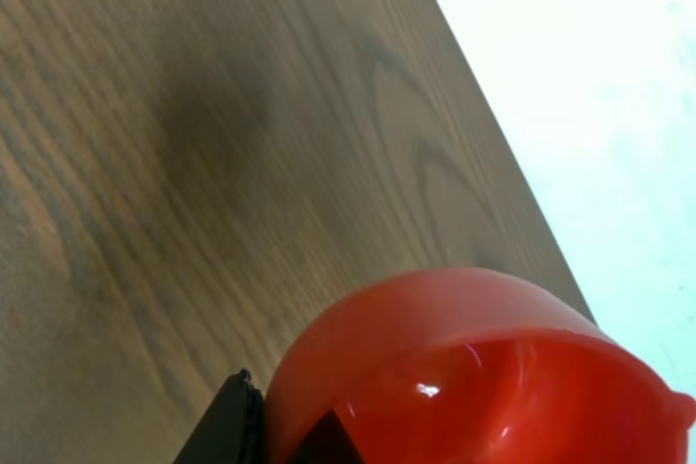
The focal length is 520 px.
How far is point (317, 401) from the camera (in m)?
0.074
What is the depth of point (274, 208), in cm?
31.0
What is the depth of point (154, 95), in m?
0.273
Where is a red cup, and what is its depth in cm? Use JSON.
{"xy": [506, 355], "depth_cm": 10.4}
